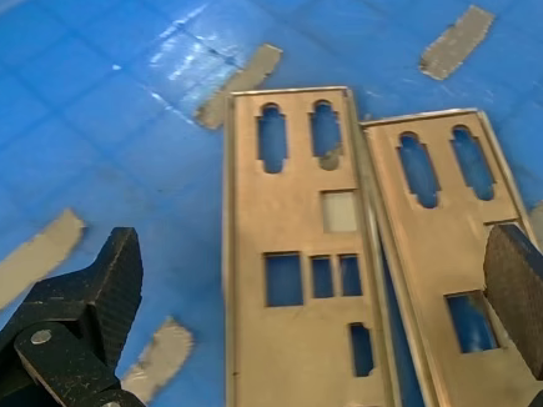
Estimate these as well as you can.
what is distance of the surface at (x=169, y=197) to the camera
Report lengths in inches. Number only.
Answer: 7.4
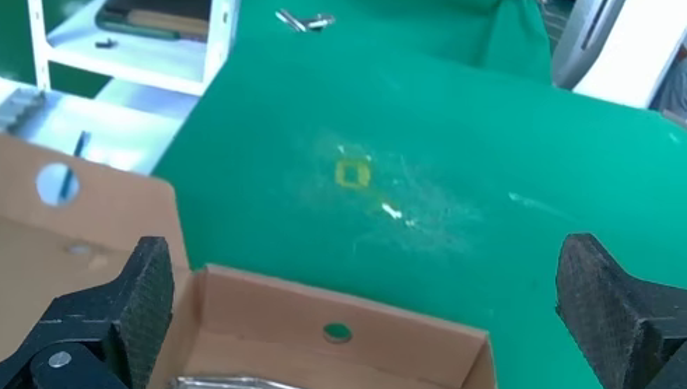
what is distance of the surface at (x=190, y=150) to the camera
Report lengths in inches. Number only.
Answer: 20.1
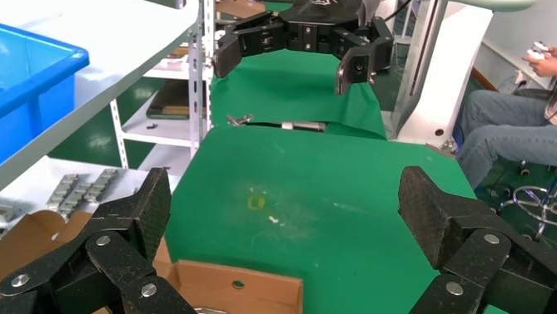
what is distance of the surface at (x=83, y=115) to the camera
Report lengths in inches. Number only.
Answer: 14.9
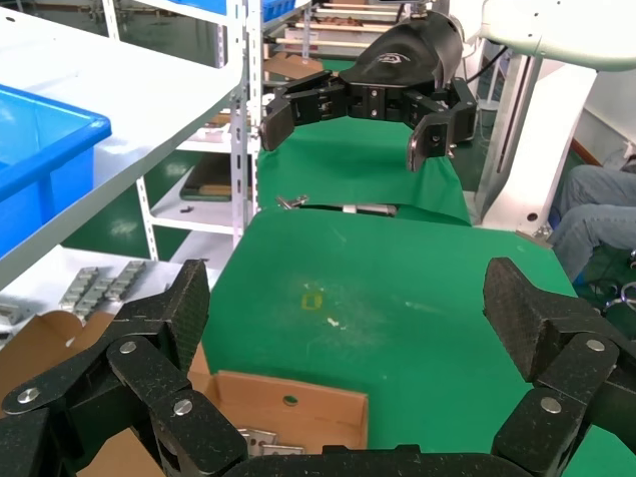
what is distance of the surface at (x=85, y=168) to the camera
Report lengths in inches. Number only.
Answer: 14.0
